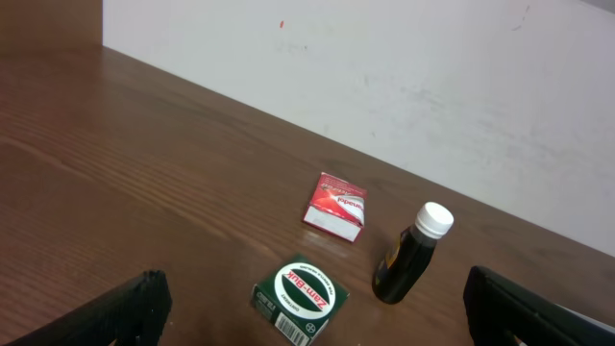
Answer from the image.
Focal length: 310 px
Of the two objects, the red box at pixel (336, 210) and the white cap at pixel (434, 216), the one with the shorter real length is the white cap.
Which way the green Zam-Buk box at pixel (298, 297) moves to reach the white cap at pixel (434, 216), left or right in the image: right.
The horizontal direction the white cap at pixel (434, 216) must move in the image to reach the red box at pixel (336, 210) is left.
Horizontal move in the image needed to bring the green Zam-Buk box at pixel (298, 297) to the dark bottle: right.
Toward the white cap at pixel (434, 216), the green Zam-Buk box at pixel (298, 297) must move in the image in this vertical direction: up.
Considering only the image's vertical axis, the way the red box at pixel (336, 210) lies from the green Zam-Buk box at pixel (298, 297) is up.
